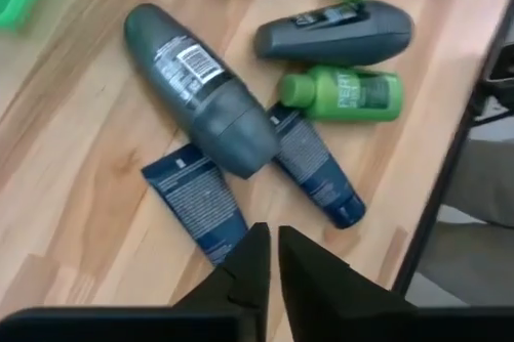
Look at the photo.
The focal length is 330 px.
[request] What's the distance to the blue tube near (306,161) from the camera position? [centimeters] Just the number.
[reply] 23.2
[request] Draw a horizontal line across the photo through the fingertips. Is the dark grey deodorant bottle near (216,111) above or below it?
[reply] above
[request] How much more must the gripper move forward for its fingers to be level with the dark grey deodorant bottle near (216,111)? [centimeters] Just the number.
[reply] 8.4
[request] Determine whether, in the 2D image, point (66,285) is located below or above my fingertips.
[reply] below
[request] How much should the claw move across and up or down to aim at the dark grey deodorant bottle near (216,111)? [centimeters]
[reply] left: 2.5, up: 2.9
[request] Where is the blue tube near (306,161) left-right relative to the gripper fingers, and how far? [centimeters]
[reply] right: 3.3
